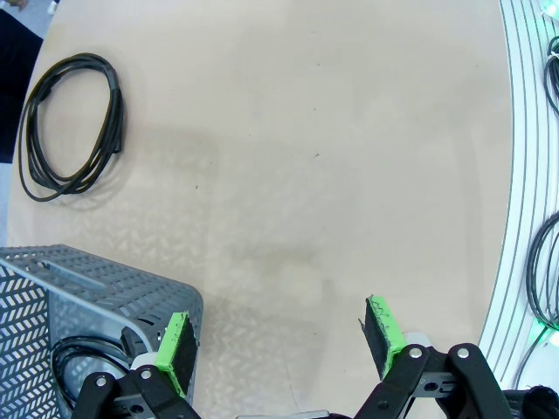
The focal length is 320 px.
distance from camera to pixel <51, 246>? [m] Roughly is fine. About 0.28 metres.
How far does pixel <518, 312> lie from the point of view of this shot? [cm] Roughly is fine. It's about 41 centimetres away.
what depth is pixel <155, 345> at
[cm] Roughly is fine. Looks like 17 centimetres.
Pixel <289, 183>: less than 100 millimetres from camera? no
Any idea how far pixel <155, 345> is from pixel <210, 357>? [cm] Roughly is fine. That's roughly 14 centimetres.
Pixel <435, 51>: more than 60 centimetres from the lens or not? no
